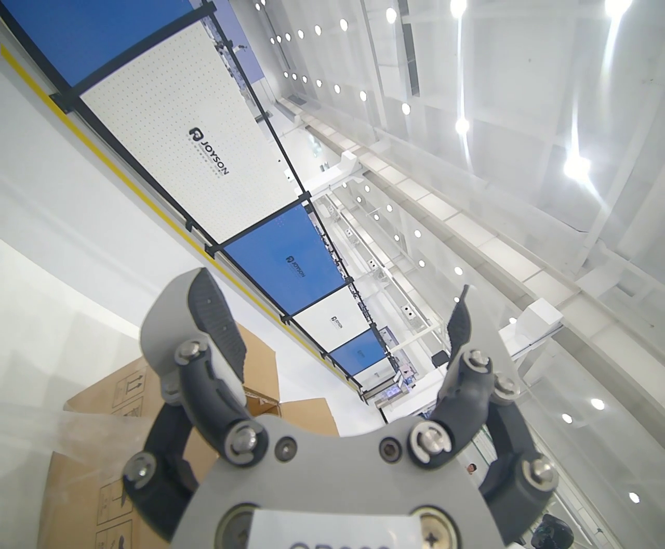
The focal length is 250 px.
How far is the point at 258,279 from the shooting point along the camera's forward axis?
2974mm

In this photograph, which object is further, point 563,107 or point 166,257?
point 563,107

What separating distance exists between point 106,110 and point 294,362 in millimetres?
2955

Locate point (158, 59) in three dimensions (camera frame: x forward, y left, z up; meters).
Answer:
(1.497, 1.189, 1.408)

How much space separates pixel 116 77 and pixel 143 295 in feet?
4.712

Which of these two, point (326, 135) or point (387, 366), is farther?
point (326, 135)

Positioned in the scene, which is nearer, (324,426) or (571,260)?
(324,426)

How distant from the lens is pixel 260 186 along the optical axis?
7.485ft

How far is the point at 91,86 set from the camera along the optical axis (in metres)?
1.441

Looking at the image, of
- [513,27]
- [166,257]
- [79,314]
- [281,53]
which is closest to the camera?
[79,314]

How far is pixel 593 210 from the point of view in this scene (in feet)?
13.511

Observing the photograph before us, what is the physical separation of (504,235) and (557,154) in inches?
78.83

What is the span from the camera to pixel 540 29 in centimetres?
331.4

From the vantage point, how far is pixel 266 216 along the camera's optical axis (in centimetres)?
249.6

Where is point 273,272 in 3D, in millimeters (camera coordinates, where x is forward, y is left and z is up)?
(2989, 800, 22)

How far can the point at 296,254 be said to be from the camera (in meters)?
2.947

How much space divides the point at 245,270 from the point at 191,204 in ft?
2.993

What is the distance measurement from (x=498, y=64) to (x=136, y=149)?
571.1 cm

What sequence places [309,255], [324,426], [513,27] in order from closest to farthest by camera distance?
[324,426] → [309,255] → [513,27]

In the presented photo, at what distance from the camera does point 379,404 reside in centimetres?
624.2

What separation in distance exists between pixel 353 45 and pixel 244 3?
4194mm

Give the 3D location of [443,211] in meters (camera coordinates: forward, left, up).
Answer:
(6.710, -2.808, 1.697)

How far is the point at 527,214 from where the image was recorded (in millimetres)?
5139
